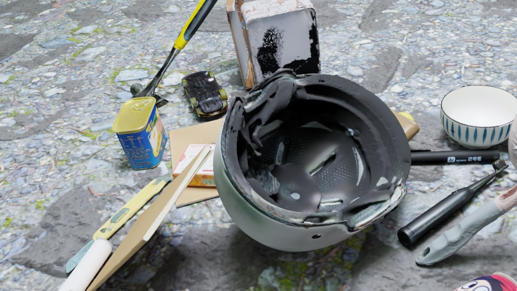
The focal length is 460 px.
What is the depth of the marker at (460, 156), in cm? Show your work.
Opposite edges: (410, 157), (499, 156)
Real size across the line of sight ≈ 13.5 cm
Apparent size = √((499 - 410)² + (157 - 156)²) = 89 px
Distance = focal length · real size / apparent size = 460 · 13.5 / 89 = 69.8 cm
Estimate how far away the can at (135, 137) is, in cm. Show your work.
Opposite edges: (139, 97), (139, 169)
Real size across the line of sight ≈ 12.3 cm
Apparent size = 169 - 97 = 72 px
Distance = focal length · real size / apparent size = 460 · 12.3 / 72 = 78.6 cm
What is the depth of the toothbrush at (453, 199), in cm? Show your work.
Opposite edges: (400, 243), (504, 162)
Real size across the line of sight ≈ 17.9 cm
Apparent size = √((504 - 400)² + (243 - 162)²) = 132 px
Distance = focal length · real size / apparent size = 460 · 17.9 / 132 = 62.4 cm
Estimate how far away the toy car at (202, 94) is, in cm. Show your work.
Opposite edges: (196, 71), (215, 115)
Real size across the line of sight ≈ 9.4 cm
Apparent size = √((215 - 196)² + (115 - 71)²) = 48 px
Distance = focal length · real size / apparent size = 460 · 9.4 / 48 = 90.1 cm
